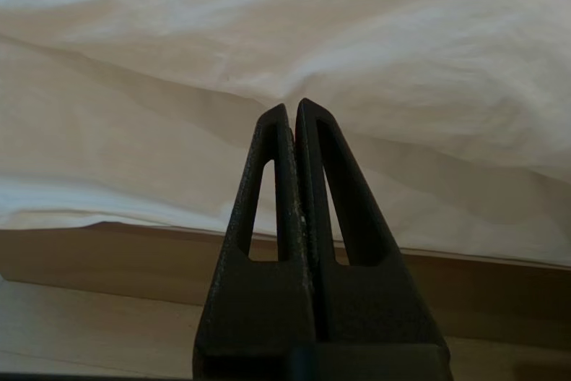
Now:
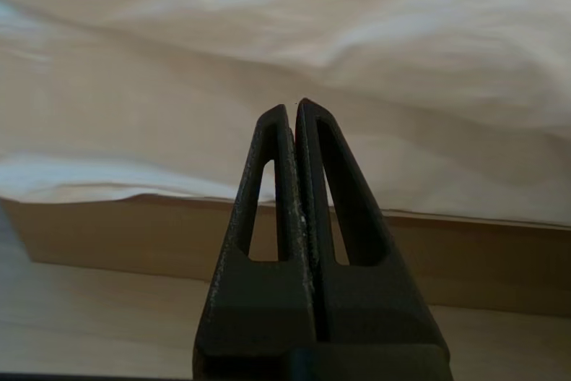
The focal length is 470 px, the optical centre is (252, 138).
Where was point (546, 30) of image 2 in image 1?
[529, 62]
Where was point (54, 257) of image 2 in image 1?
[26, 276]
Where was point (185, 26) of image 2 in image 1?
[136, 51]
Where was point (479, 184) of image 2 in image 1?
[461, 220]
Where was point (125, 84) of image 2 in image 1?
[81, 107]
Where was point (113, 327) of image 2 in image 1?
[84, 352]
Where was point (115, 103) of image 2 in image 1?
[72, 127]
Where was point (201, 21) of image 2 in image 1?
[152, 46]
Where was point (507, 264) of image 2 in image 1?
[494, 300]
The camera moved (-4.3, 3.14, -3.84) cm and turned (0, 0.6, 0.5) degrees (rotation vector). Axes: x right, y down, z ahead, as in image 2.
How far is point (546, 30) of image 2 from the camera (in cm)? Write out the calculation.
Same point in image 1: (529, 62)
Lens distortion: small
Corrected for the turn = (529, 62) rotated by (0, -0.6, -0.5) degrees = (522, 60)
Disparity in y = 60 − 30 = 30 px
Pixels from centre = 60 − 138 = -78 px
Depth = (focal length × move down − pixels from centre × move ahead) ÷ disparity = (470 × 3.14 − (-78) × (-3.84)) ÷ 30 = (1475.8 − 299.52) ÷ 30 = 1176.28 ÷ 30 = 39.2 cm
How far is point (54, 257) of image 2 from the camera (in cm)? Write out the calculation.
Same point in image 1: (26, 276)
Lens distortion: small
Corrected for the turn = (26, 276) rotated by (0, -0.6, -0.5) degrees = (21, 279)
Disparity in x = 21 − 54 = -33 px
Pixels from centre = 21 − 252 = -231 px
Depth = (focal length × move right − pixels from centre × move ahead) ÷ disparity = (470 × (-4.3) − (-231) × (-3.84)) ÷ (-33) = (-2021 − 887.04) ÷ (-33) = -2908.04 ÷ (-33) = 88.1 cm
